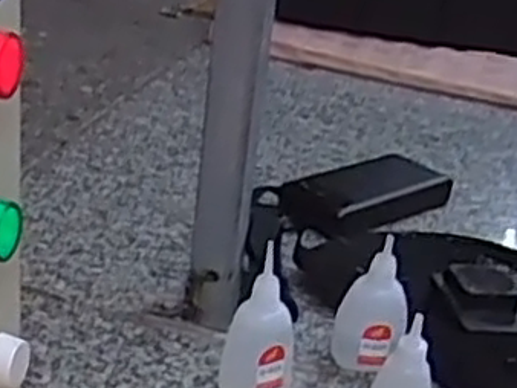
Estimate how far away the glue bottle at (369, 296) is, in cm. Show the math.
Edge pixels: (391, 234), (342, 368)
True span ≈ 9.2 cm
Span in pixels = √((391 − 342)² + (368 − 234)²) = 143 px
Focal length ≈ 990 px
Distance = focal length × true span / span in pixels = 990 × 9.2 / 143 = 63.7 cm
